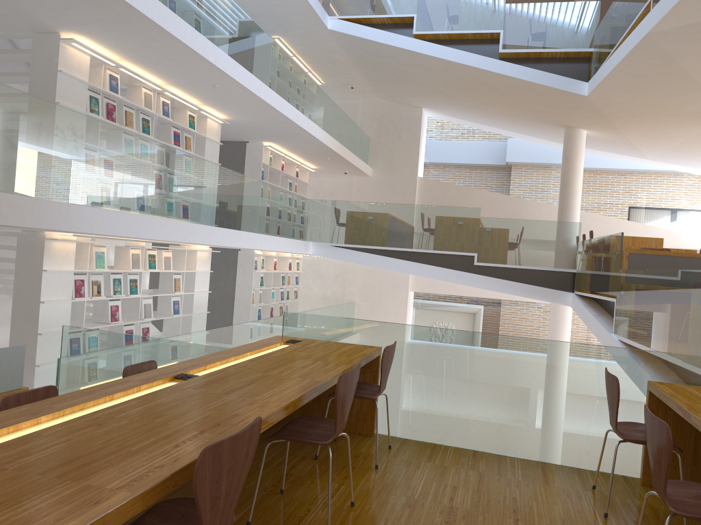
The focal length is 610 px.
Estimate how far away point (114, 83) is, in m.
7.095
